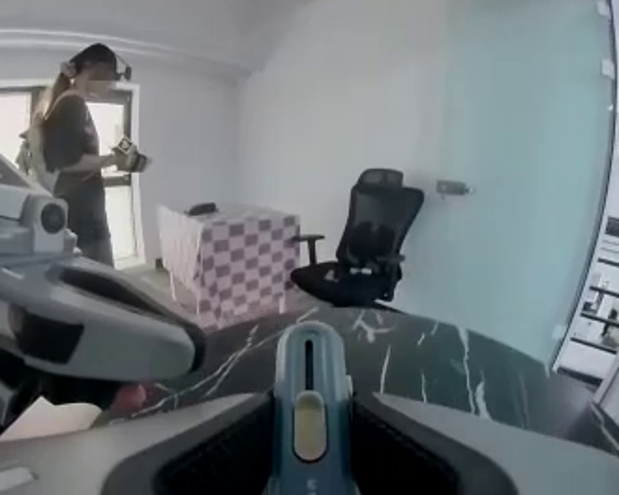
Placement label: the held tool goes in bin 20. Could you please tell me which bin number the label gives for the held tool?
The label gives bin 20 for the held tool.

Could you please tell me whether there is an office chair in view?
Yes, there is an office chair in view.

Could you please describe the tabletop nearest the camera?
It is a dark, marble-like tabletop with white veins.

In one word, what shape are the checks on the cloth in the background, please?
Square

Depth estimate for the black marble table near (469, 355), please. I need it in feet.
About 1.5 feet from the camera.

